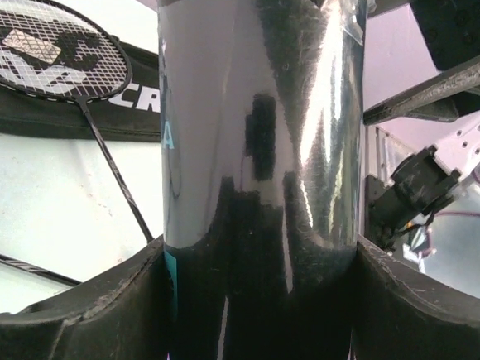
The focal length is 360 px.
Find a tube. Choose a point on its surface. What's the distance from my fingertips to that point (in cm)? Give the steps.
Where the fingertips would meet: pixel (263, 236), depth ≈ 14.9 cm
Tube: pixel (261, 51), depth ≈ 8.3 cm
Forward = object depth − fingertip depth = 8.3 − 14.9 = -6.6 cm
Right of the fingertips ≈ 0.0 cm
Down from the fingertips ≈ -5.1 cm
Straight-line distance = √(forward² + right² + down²) = √((-6.6)² + 0.0² + (-5.1)²) = 8.3 cm
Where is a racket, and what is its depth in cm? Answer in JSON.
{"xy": [39, 50], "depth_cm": 47.1}
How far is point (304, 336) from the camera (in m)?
0.096
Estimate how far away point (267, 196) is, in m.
0.088
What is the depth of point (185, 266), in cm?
9.8
